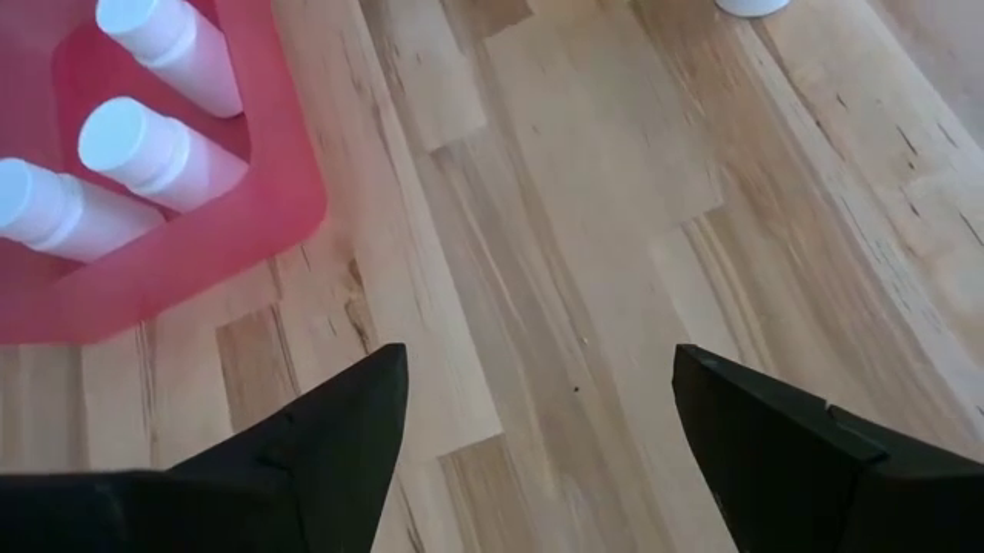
Operator: Suppose someone nudged the white cap at 131,28 closer to the gripper. In the camera's view, would it shift left or right?
Options: left | right
Robot: right
Operator: Would tapping the white cap at 131,28 from the right move it closer to the middle of the image?
Options: no | yes
Robot: no
Operator: Which has less clearance from the photo's top edge, the white bottle at 142,148 or the white cap at 131,28?
Options: the white bottle | the white cap
Robot: the white cap
